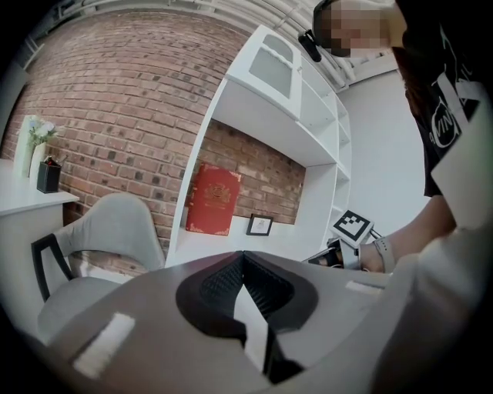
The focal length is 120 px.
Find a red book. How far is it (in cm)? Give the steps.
Position in the image: (216, 189)
Edges: (191, 195), (234, 206)
Size in the image = √((234 − 191)² + (206 − 195)²) = 44 px
Real size ≈ 17.9 cm
Depth = focal length × real size / size in the image = 120 × 17.9 / 44 = 48.8 cm
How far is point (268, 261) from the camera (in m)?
0.084
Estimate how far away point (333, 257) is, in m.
0.165
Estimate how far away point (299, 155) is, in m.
0.656
